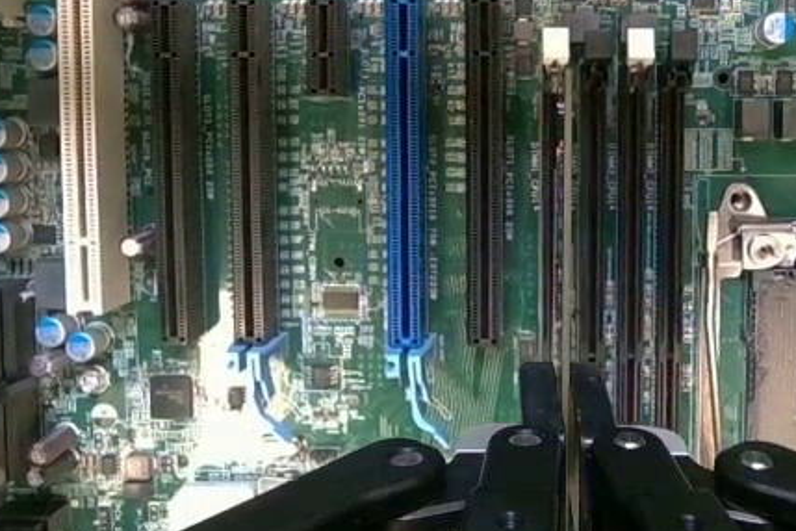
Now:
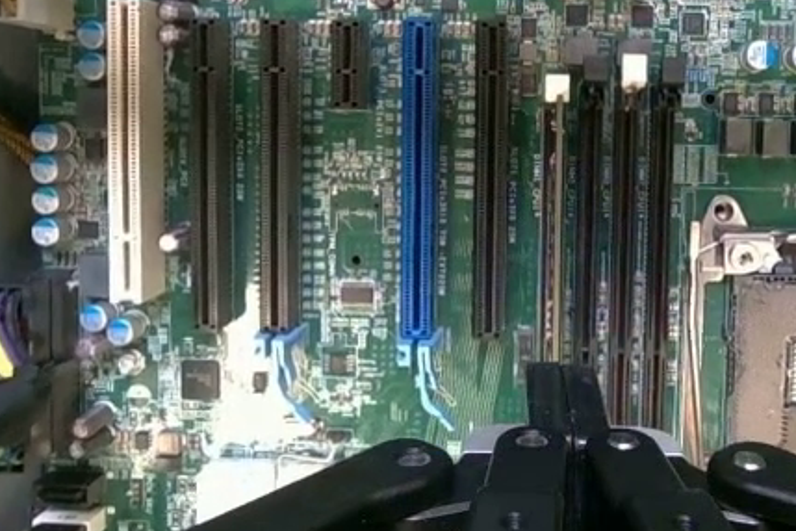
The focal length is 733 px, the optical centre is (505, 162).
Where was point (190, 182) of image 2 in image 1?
[154, 180]
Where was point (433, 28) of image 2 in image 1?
[418, 6]
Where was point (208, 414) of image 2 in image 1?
[181, 435]
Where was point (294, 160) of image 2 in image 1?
[268, 154]
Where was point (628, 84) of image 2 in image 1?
[633, 62]
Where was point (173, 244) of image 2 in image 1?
[136, 248]
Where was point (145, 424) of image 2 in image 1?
[112, 446]
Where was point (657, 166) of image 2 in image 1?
[667, 152]
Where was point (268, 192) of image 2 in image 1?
[240, 189]
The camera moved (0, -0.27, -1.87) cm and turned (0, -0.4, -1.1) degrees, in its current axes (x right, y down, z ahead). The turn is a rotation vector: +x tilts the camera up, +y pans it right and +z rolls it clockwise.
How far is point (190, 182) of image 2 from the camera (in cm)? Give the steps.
Match in image 1: (154, 180)
Lens distortion: small
Corrected for the turn = (154, 180) rotated by (0, 0.4, 1.1) degrees = (160, 173)
Parallax in x = 160 − 190 = -30 px
Pixels from centre = 160 − 505 = -345 px
Depth = (focal length × move right − pixels from centre × move ahead) / parallax = (733 × 0 − (-345) × (-1.87)) / (-30) = (0 − 645.15) / (-30) = -645.15 / (-30) = 21.5 cm
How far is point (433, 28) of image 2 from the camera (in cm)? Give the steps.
Match in image 1: (418, 6)
Lens distortion: small
Corrected for the turn = (418, 6) rotated by (0, 0.4, 1.1) degrees = (426, 5)
Parallax in y = 5 − 28 = -23 px
Pixels from centre = 5 − 162 = -157 px
Depth = (focal length × move down − pixels from centre × move ahead) / parallax = (733 × (-0.27) − (-157) × (-1.87)) / (-23) = (-197.91 − 293.59) / (-23) = -491.5 / (-23) = 21.4 cm
